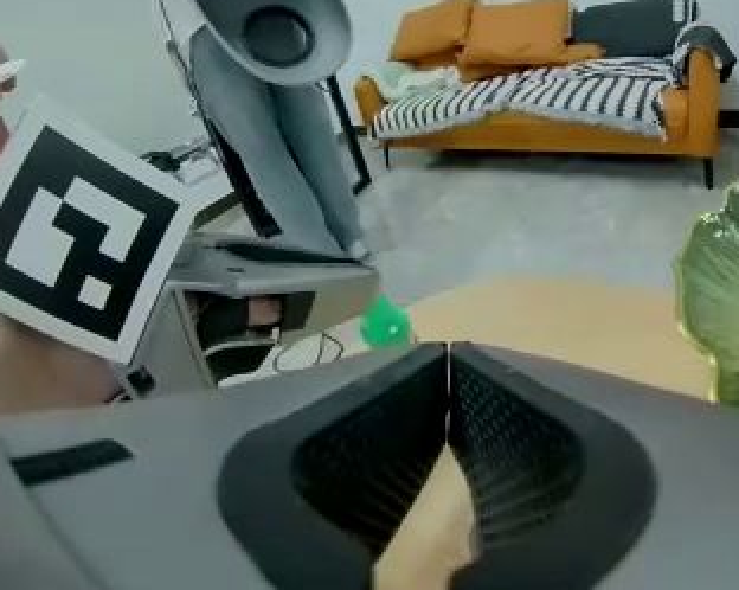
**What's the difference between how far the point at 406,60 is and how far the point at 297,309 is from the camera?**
5.2 feet

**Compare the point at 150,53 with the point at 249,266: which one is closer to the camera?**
the point at 249,266

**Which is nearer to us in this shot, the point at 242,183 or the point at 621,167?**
the point at 621,167

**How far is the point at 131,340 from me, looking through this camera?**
0.4 feet

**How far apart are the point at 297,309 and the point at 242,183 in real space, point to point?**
5.8 feet

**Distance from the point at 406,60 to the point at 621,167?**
4.4 feet

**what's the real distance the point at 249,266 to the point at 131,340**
0.2 feet

